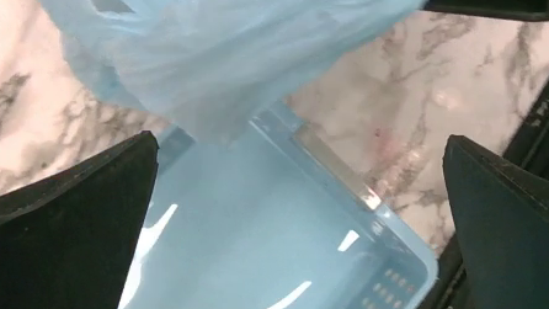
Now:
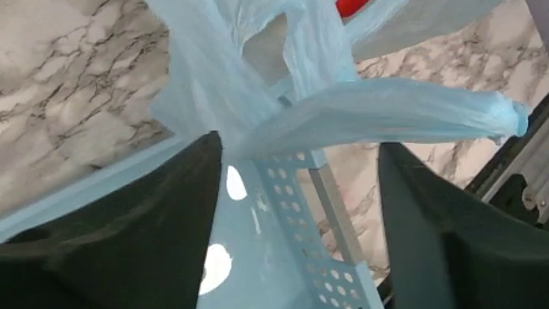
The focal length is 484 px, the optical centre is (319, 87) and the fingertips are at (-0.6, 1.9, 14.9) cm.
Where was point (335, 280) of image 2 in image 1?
[381, 229]
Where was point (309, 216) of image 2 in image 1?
[328, 174]
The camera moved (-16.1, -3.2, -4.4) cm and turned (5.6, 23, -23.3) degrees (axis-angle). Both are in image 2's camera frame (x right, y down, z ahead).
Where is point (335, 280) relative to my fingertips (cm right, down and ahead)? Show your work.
Match in image 1: (381, 229)
Lens distortion: small
Without the rotation = (381, 229) rotated by (-5.6, -23, 23.3) degrees = (108, 264)
Shift in x = 108 - 335 = -227 px
Pixels from centre = 108 - 319 = -211 px
Depth = (focal length · move right - pixels from centre · move ahead) / shift = (484 · (-16.1) - (-211) · (-4.4)) / (-227) = (-7792.4 - 928.4) / (-227) = -8720.8 / (-227) = 38.4 cm
Right of the camera = (x - centre x) · depth / focal length = (335 - 319) · 38.4 / 484 = 1.3 cm
Down from the camera = (y - centre y) · depth / focal length = (280 - 87) · 38.4 / 484 = 15.3 cm
Offset = (right, down, depth) - fingertips = (1.3, 15.3, 38.4) - (-0.6, 1.9, 14.9) = (1.9, 13.4, 23.5) cm
Between the fingers? no
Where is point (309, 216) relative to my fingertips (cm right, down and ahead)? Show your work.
Match in image 1: (328, 174)
Lens distortion: small
Without the rotation = (328, 174) rotated by (-5.6, -23, 23.3) degrees = (76, 187)
Shift in x = 76 - 309 = -233 px
Pixels from centre = 76 - 319 = -243 px
Depth = (focal length · move right - pixels from centre · move ahead) / shift = (484 · (-16.1) - (-243) · (-4.4)) / (-233) = (-7792.4 - 1069.2) / (-233) = -8861.6 / (-233) = 38.0 cm
Right of the camera = (x - centre x) · depth / focal length = (309 - 319) · 38.0 / 484 = -0.8 cm
Down from the camera = (y - centre y) · depth / focal length = (216 - 87) · 38.0 / 484 = 10.1 cm
Offset = (right, down, depth) - fingertips = (-0.8, 10.1, 38.0) - (-0.6, 1.9, 14.9) = (-0.2, 8.2, 23.1) cm
Between the fingers? no
